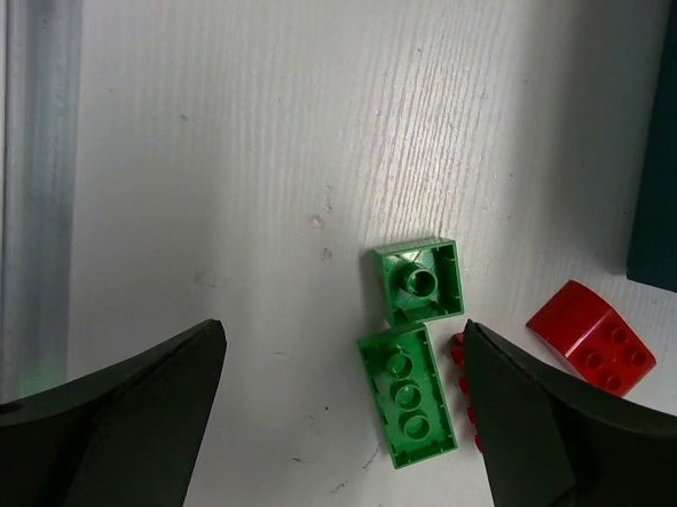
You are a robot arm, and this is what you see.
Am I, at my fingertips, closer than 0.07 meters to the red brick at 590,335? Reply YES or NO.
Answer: NO
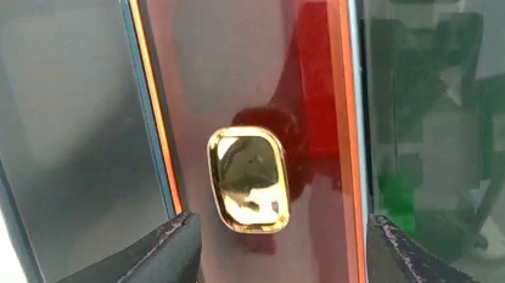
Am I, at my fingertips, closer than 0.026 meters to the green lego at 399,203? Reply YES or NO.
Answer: NO
